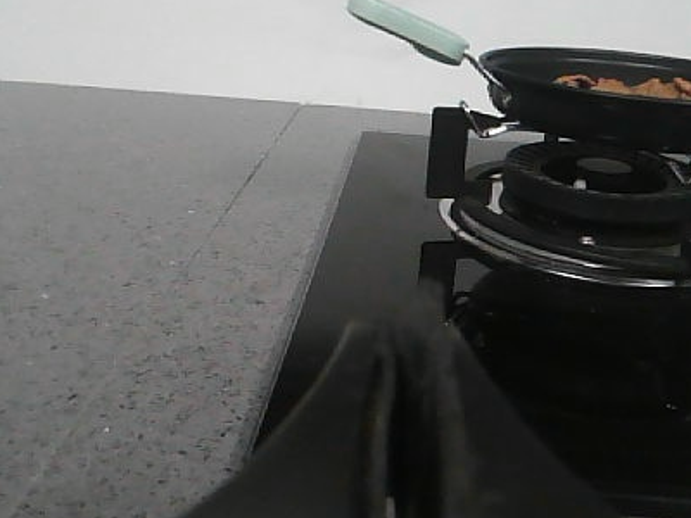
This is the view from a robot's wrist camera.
point column 177, row 38 observed depth: 73.2 cm
range to point column 7, row 499: 25.7 cm
point column 299, row 323 observed depth: 35.4 cm
